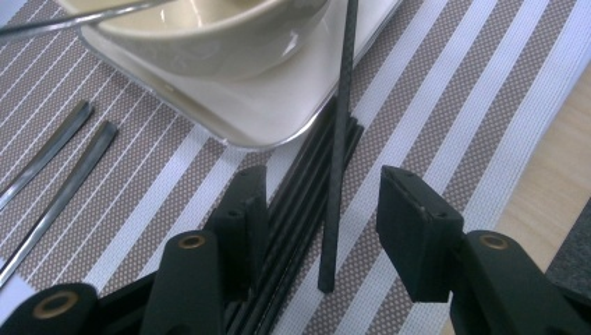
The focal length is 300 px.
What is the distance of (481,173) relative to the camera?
14.3 cm

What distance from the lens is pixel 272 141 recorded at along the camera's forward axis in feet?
0.504

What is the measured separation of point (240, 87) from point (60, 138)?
0.345 ft

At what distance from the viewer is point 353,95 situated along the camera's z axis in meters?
0.159

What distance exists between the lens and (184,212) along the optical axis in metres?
0.151

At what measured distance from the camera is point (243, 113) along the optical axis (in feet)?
0.519

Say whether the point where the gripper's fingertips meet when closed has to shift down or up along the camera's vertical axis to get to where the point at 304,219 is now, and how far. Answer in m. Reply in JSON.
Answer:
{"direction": "down", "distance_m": 0.018}

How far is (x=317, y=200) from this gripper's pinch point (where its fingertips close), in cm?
3.4

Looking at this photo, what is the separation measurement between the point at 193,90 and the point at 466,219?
0.152 metres

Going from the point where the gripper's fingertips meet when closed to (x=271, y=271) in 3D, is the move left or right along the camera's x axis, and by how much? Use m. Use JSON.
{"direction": "left", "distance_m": 0.020}

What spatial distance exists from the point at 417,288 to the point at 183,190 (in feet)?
0.394

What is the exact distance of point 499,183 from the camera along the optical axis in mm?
141

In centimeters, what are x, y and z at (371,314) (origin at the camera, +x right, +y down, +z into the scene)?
(3.4, 6.5, 13.3)

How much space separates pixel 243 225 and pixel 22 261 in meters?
0.155

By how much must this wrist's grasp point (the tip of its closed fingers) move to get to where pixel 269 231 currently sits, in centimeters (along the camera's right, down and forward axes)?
(-2.1, 2.3, 3.1)

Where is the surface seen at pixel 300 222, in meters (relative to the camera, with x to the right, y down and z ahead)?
(0.003, 0.026, 0.143)

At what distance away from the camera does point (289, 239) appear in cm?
14.2

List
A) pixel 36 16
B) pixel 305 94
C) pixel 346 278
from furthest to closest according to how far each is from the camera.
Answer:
pixel 36 16 > pixel 305 94 > pixel 346 278

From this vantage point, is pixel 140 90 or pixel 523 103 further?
pixel 140 90

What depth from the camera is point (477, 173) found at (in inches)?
5.65

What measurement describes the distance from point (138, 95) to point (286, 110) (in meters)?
0.086

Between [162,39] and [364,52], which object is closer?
[162,39]

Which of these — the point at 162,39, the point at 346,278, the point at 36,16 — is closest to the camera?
the point at 162,39

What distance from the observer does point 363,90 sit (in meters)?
0.159

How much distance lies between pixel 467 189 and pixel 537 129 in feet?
0.152

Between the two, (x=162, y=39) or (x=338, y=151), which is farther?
(x=338, y=151)

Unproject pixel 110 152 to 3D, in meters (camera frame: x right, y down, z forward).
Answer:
(-0.100, -0.008, 0.164)
